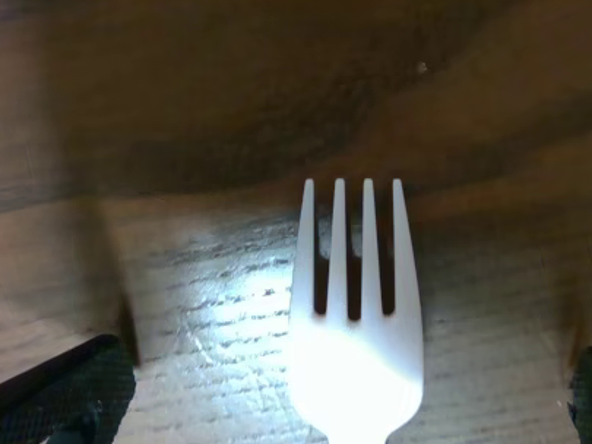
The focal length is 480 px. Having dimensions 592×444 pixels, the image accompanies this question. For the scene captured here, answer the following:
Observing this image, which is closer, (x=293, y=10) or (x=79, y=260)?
(x=293, y=10)

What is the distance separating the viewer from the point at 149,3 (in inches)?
3.02

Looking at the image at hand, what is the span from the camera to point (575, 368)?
0.094 meters

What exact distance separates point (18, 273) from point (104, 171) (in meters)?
0.030

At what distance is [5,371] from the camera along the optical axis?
0.363 ft

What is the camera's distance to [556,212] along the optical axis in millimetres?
82

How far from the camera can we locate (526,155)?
7.9 centimetres

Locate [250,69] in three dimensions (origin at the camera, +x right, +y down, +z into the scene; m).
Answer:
(-0.007, -0.025, 0.079)

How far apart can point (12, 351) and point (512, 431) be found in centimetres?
11.0

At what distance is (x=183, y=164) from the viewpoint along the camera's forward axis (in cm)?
8.7

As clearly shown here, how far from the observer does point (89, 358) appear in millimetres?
91

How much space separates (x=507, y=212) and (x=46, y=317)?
0.310 ft

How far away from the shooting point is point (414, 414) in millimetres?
104

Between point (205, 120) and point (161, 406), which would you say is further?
point (161, 406)

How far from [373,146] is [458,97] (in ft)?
0.054

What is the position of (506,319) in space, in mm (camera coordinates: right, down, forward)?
(43, 20, 92)

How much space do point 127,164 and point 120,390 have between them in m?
0.047

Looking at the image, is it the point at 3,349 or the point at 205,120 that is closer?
the point at 205,120

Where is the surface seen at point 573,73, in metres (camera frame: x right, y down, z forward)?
(0.046, -0.024, 0.073)

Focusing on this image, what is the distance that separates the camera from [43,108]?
8.6 centimetres

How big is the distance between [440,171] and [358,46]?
26 millimetres
